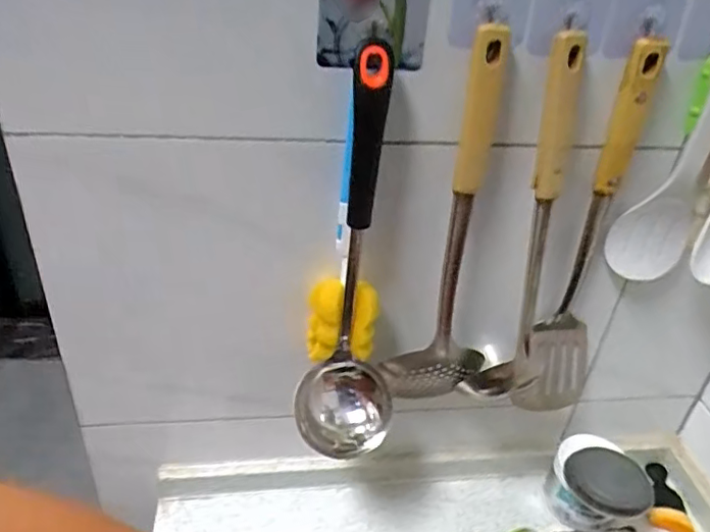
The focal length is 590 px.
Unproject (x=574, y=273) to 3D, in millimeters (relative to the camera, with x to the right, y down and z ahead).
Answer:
(202, 7, 546)

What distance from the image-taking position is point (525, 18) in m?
0.42

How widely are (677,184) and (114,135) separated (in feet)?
1.44

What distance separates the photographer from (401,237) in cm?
52.1

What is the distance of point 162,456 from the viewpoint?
619mm

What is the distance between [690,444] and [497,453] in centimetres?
23.2

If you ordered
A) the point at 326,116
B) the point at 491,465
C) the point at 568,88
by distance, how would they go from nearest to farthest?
the point at 568,88 → the point at 326,116 → the point at 491,465

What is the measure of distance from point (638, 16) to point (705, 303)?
1.034ft

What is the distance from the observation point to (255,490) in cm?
65.3

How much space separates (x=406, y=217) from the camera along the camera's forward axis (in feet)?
1.64

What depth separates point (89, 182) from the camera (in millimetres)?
464

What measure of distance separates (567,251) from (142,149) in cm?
37.1

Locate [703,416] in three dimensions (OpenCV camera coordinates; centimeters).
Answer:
(40.4, 17.4, 68.9)

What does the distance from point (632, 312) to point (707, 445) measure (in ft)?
0.72

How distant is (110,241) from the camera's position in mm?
533

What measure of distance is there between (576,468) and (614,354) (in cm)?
12.6

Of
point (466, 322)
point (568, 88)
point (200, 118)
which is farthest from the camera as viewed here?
point (466, 322)

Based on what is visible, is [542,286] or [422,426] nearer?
[542,286]

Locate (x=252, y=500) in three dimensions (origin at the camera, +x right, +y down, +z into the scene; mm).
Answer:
(-112, 257, 649)

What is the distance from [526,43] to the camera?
0.44 meters

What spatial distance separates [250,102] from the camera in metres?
0.45

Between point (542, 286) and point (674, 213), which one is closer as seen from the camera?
point (674, 213)

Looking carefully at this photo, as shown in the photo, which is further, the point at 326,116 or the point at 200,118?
the point at 326,116
